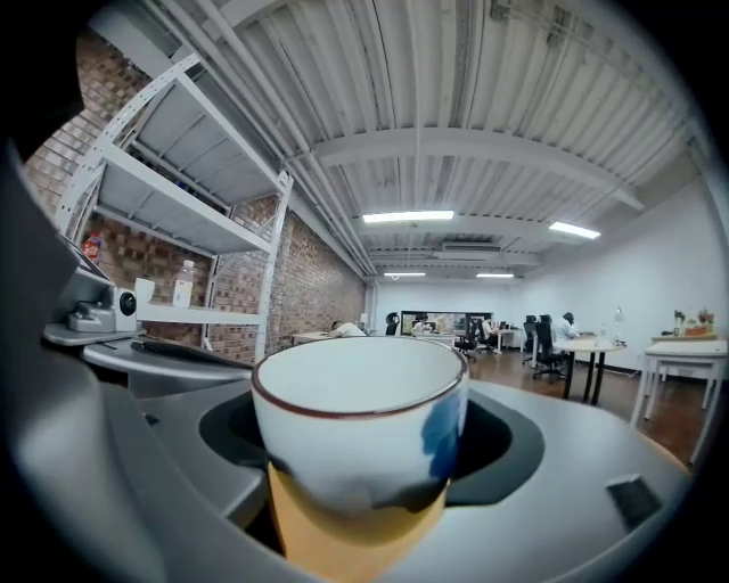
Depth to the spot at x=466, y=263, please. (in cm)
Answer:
Approximately 421.8 cm.
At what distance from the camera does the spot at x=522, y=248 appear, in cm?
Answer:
Approximately 332.9 cm.
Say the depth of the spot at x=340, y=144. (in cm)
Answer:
Approximately 141.1 cm.
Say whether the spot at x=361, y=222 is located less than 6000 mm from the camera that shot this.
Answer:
Yes.
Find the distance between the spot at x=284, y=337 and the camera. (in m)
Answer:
Approximately 1.869 m.
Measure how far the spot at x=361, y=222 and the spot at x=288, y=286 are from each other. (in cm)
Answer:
Approximately 178.2 cm.
